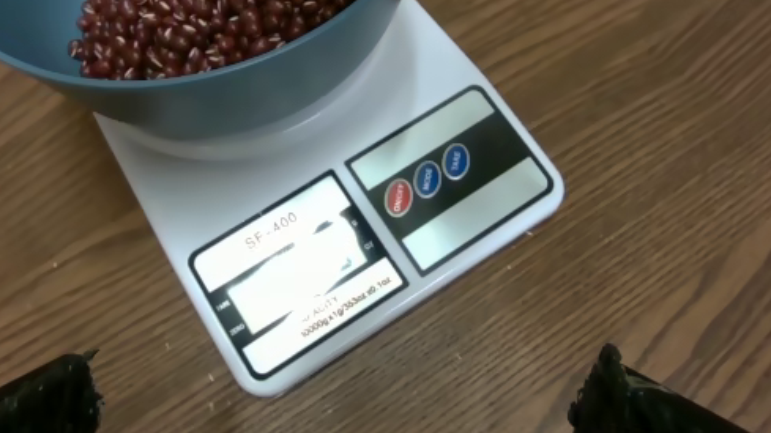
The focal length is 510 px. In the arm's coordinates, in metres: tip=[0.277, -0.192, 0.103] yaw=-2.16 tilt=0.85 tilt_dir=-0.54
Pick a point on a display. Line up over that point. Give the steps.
Display: pixel (298, 271)
Where the gripper would land: (360, 402)
Error right in the image ≈ -0.023 m
Error up in the image ≈ 0.047 m
Image right, in the arm's axes = (cos(yaw), sin(yaw)) = (cos(-2.16), sin(-2.16)) = (-0.556, -0.831)
Image up, in the arm's axes = (-sin(yaw), cos(yaw)) = (0.831, -0.556)
Move = error right × image right + error up × image up = -0.023 × (-0.556, -0.831) + 0.047 × (0.831, -0.556) = (0.052, -0.007) m
New position = tip + move = (0.277, -0.192) + (0.052, -0.007) = (0.329, -0.199) m
Length of the move = √(0.052² + (-0.007)²) = 0.052 m
Lined up before moving (within 0.02 m)? 0.052 ≥ 0.02, so no
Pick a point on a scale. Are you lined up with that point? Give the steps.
Scale: pixel (322, 216)
Where the gripper would land: (360, 402)
Error right in the image ≈ -0.015 m
Error up in the image ≈ 0.069 m
Image right, in the arm's axes = (cos(yaw), sin(yaw)) = (cos(-2.16), sin(-2.16)) = (-0.556, -0.831)
Image up, in the arm's axes = (-sin(yaw), cos(yaw)) = (0.831, -0.556)
Move = error right × image right + error up × image up = -0.015 × (-0.556, -0.831) + 0.069 × (0.831, -0.556) = (0.066, -0.026) m
New position = tip + move = (0.277, -0.192) + (0.066, -0.026) = (0.343, -0.218) m
Length of the move = √(0.066² + (-0.026)²) = 0.071 m
Lined up (within 0.02 m)? 0.071 ≥ 0.02, so no
